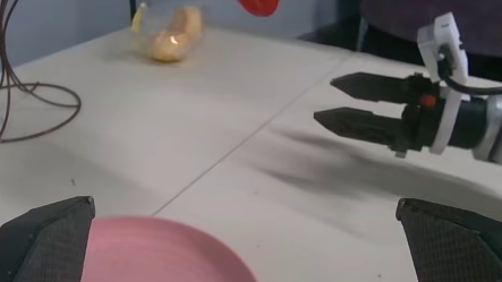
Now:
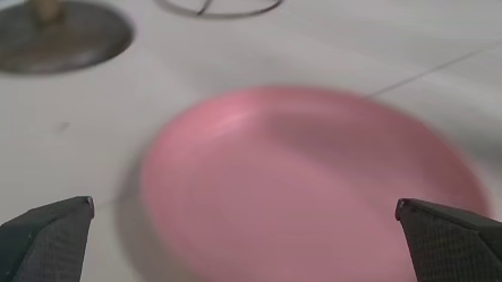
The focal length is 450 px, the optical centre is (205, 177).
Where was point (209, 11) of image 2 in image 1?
[6, 136]
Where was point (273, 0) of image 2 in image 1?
[71, 110]
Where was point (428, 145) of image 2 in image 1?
[219, 251]
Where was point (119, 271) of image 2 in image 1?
out of view
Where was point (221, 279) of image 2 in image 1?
out of view
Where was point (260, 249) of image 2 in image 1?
out of view
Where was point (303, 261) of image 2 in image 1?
out of view
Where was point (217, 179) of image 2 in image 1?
out of view
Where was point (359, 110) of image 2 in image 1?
[157, 227]
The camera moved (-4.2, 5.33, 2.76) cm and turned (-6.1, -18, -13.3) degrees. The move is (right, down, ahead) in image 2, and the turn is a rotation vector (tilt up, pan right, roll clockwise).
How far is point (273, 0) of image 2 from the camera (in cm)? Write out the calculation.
Same point in image 1: (71, 110)
Lens distortion: small
Without the rotation = (71, 110) rotated by (6.1, 18, 13.3) degrees = (238, 51)
Disparity in y = 51 − 0 = 51 px
Pixels from centre = 51 − 177 = -126 px
Depth = (focal length × move down − pixels from centre × move ahead) ÷ disparity = (450 × 5.33 − (-126) × 2.76) ÷ 51 = (2398.5 − (-347.76)) ÷ 51 = 2746.26 ÷ 51 = 53.8 cm
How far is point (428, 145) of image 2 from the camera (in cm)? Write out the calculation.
Same point in image 1: (219, 251)
Lens distortion: small
Without the rotation = (219, 251) rotated by (6.1, 18, 13.3) degrees = (351, 223)
Disparity in y = 223 − 145 = 78 px
Pixels from centre = 223 − 177 = 46 px
Depth = (focal length × move down − pixels from centre × move ahead) ÷ disparity = (450 × 5.33 − 46 × 2.76) ÷ 78 = (2398.5 − 126.96) ÷ 78 = 2271.54 ÷ 78 = 29.1 cm
